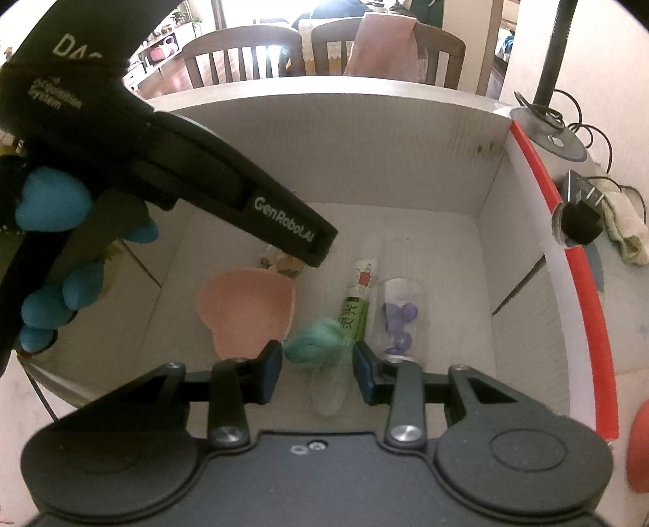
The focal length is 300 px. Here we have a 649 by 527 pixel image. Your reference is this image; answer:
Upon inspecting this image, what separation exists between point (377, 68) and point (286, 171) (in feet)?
2.368

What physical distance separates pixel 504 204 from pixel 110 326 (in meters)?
0.284

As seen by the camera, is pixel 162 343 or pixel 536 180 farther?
pixel 162 343

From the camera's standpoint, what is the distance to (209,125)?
0.202m

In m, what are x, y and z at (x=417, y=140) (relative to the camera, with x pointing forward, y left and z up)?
(0.194, -0.072, 0.098)

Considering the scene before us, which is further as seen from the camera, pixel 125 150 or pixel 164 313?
pixel 164 313

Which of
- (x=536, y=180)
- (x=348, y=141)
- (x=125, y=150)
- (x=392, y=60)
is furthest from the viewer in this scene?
(x=392, y=60)

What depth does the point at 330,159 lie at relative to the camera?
0.726 feet

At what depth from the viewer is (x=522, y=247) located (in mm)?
156

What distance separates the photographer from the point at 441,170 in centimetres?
21.1

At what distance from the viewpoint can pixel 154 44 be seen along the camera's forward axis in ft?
7.719

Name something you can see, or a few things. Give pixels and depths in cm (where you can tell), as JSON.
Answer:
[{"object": "teal egg", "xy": [314, 345], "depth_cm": 12.7}, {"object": "clear case", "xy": [400, 316]}]

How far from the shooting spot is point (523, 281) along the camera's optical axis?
15.2 centimetres

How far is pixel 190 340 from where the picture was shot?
0.664 ft

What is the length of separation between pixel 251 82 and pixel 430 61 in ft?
1.908

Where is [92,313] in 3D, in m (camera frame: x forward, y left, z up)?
(0.148, 0.139, -0.022)

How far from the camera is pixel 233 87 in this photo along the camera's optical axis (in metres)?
0.432

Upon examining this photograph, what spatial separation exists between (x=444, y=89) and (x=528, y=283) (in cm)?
39.8
